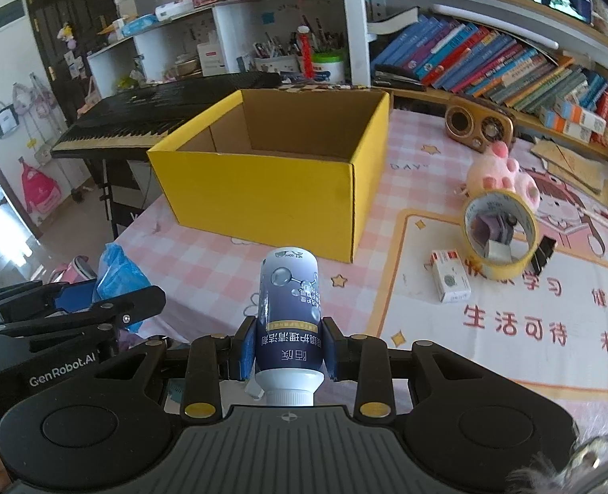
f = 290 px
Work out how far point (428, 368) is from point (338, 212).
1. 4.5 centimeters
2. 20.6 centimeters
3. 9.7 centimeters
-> 2.
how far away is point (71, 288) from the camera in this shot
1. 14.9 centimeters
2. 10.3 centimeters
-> 1.
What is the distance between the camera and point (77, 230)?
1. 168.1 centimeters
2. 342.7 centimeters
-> 1.
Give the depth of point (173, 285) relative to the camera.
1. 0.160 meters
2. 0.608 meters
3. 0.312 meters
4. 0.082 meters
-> 3.
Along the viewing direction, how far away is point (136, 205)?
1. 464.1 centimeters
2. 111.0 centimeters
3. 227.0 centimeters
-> 2.
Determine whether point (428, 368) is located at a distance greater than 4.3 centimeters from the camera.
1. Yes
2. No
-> 1.
